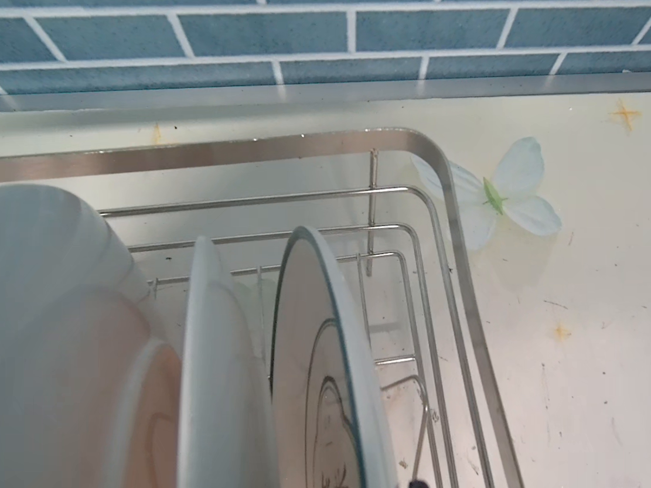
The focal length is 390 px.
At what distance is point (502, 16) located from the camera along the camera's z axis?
0.998ft

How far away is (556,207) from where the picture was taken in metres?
0.280

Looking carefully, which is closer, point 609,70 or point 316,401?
point 316,401

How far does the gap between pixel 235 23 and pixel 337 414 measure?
11.04 inches

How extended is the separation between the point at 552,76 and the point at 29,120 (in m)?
0.430

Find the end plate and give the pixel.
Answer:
(341, 364)

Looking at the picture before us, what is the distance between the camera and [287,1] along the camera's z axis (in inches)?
11.81

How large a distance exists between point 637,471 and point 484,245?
0.164 meters

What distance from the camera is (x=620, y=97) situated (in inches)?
12.41

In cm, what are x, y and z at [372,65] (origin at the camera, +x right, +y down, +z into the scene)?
(4.3, -14.0, 34.7)

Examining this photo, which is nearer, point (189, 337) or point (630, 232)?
point (189, 337)

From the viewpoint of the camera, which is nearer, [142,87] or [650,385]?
[650,385]

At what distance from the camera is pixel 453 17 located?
0.307 metres

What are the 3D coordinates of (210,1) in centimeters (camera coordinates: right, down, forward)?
(-7.5, -15.4, 30.2)

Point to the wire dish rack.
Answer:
[244,146]

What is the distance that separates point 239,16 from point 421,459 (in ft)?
1.014

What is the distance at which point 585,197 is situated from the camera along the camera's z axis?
281 mm

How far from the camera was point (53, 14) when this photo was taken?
0.314 metres

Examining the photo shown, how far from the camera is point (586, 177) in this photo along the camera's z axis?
288 millimetres
